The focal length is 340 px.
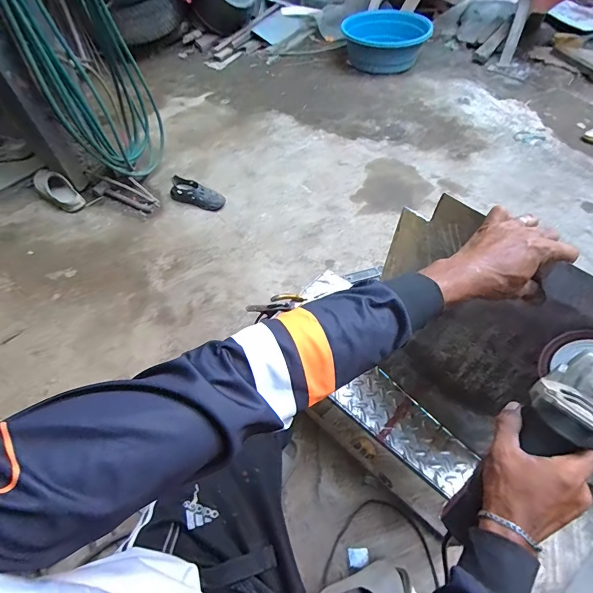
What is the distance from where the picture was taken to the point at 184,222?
1.582 meters

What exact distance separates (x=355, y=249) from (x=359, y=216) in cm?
19.9

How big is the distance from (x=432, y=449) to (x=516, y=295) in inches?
19.03

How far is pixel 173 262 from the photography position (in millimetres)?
1441

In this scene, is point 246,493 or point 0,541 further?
point 246,493

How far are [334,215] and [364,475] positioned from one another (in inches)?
43.17

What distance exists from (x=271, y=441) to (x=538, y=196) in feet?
5.878

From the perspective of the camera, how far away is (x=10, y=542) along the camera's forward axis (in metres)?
0.181

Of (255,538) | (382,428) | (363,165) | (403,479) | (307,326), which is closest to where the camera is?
(307,326)

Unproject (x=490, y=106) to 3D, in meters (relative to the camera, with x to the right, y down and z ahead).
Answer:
(1.229, -1.201, 2.185)

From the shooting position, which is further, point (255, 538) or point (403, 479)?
point (403, 479)

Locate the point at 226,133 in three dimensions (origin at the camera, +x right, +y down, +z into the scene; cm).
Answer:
(-40.9, -95.6, 202.9)

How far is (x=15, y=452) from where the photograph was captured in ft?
0.635

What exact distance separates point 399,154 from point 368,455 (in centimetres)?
159.5

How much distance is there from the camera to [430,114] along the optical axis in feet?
6.944

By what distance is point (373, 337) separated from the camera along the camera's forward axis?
12.52 inches

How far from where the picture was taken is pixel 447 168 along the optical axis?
1.811 metres

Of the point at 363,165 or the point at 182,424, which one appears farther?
the point at 363,165

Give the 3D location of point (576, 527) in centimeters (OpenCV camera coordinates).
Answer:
(74.9, 61.8, 92.2)

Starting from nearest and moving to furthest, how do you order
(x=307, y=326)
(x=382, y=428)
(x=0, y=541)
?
(x=0, y=541) < (x=307, y=326) < (x=382, y=428)

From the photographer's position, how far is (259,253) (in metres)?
1.488

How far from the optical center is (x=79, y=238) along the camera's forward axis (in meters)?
1.463

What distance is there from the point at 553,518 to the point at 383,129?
2120 millimetres
